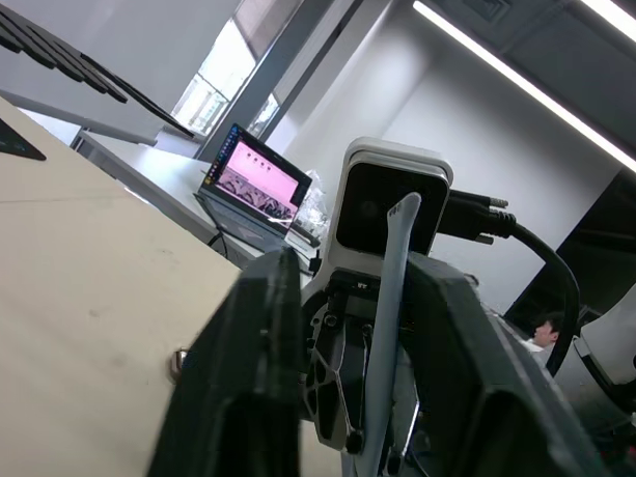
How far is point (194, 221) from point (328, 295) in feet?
2.820

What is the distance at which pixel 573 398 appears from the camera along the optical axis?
0.274 metres

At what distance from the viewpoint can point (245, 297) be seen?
0.072 meters

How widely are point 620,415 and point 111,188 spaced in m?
0.651

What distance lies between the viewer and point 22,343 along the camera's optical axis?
23.9 centimetres

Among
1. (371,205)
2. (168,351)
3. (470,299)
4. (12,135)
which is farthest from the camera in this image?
(12,135)

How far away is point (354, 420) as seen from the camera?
94mm

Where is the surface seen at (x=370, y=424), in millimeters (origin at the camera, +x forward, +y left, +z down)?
(87, -11, 40)

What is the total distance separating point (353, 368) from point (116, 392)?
208 millimetres

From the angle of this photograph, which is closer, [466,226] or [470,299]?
[470,299]

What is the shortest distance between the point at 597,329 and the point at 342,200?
0.760 ft

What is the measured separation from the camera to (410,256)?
0.292 feet

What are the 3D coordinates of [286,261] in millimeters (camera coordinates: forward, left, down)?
(82, 6, 5)

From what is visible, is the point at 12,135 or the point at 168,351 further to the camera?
the point at 12,135

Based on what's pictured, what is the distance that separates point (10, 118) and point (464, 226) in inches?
27.09

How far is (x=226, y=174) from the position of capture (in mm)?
1217

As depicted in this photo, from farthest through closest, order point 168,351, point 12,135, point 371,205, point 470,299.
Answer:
1. point 12,135
2. point 168,351
3. point 371,205
4. point 470,299

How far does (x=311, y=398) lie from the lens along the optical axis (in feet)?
0.463

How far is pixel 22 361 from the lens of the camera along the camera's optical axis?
9.00 inches

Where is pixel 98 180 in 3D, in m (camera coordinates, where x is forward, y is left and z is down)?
(0.606, 0.333, -0.087)

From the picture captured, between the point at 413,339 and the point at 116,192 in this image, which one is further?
the point at 116,192

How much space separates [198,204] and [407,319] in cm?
104.8

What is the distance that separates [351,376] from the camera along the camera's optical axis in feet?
0.353
